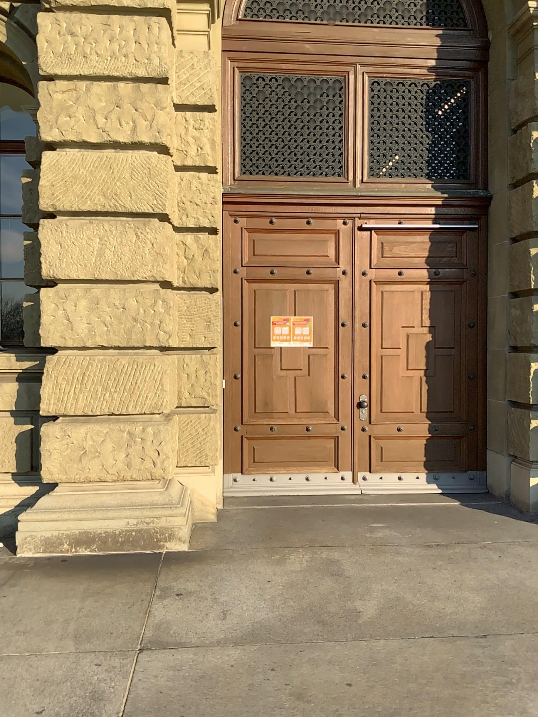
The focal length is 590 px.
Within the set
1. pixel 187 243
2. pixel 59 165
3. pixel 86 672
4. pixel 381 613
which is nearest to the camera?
pixel 86 672

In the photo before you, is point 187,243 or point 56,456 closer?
point 56,456

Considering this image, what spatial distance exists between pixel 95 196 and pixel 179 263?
81cm

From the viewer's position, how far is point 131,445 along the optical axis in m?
4.52

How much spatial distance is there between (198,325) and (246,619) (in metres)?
2.40

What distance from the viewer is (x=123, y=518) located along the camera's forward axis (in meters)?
4.18

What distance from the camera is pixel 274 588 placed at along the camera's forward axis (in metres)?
3.62

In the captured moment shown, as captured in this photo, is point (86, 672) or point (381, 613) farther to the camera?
point (381, 613)

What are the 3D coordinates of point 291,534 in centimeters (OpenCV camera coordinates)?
(19, 145, 469)

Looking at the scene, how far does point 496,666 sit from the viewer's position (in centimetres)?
281

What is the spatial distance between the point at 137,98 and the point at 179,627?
12.1 ft

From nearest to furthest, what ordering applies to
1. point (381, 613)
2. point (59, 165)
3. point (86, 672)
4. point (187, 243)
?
point (86, 672), point (381, 613), point (59, 165), point (187, 243)

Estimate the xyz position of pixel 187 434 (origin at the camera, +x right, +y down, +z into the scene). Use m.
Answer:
(-0.64, 0.67, 4.76)

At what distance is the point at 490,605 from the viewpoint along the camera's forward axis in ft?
11.3

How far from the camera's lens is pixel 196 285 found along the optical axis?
16.2 feet

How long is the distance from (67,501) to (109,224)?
6.79ft

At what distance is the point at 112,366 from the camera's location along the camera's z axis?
4.47 metres

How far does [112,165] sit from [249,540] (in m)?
3.02

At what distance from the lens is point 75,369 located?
443cm

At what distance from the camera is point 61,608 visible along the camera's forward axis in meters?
3.40

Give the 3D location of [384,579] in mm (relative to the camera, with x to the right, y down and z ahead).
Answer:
(737, 1456, 3775)

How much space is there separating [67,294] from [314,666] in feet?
9.95
